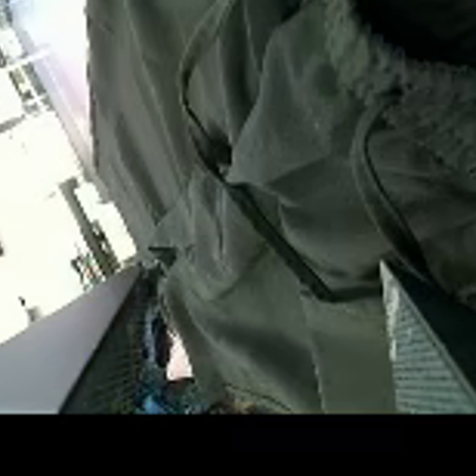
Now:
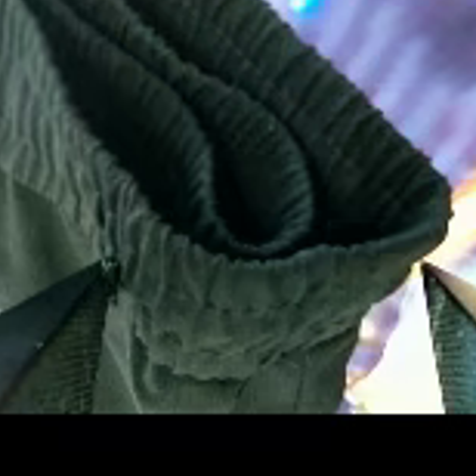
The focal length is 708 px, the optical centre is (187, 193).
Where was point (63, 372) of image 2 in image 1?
on the gripper
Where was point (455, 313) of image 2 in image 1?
on the gripper
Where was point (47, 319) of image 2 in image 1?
on the gripper
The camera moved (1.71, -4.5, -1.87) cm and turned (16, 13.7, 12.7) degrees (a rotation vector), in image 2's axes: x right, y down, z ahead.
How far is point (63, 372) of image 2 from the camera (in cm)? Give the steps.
In image 1: it moves with the camera, so can't triangulate
Depth ~ 13.6 cm
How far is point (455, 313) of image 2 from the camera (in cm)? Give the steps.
In image 1: it moves with the camera, so can't triangulate
Depth ~ 14.1 cm
